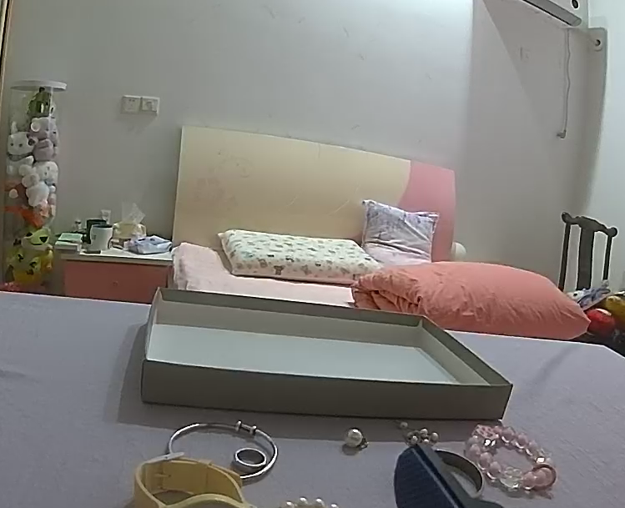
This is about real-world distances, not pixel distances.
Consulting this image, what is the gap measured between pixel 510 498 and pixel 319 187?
2249mm

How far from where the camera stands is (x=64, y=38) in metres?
2.058

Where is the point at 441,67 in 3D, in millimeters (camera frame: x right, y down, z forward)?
(762, -1036, 2682)

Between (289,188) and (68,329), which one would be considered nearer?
(68,329)

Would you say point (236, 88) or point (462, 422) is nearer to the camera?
point (462, 422)

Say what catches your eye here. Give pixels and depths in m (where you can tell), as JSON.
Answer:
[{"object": "pink bead bracelet", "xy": [513, 459]}, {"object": "thin silver bangle", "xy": [229, 450]}, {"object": "shallow grey box", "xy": [321, 388], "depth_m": 0.384}]

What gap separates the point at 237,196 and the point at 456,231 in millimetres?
1280

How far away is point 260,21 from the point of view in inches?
92.12

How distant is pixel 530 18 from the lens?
2.826 metres

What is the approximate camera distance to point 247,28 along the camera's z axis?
232.9 cm

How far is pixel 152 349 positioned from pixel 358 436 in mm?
212

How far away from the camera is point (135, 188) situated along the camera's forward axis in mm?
2296

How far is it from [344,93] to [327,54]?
21.6cm

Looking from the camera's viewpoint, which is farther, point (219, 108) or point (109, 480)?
point (219, 108)

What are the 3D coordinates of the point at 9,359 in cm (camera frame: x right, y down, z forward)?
(-25.6, 8.8, 37.5)

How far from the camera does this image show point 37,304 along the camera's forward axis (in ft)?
1.699

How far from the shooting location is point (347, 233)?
258.1 centimetres

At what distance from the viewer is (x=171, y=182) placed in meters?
2.346
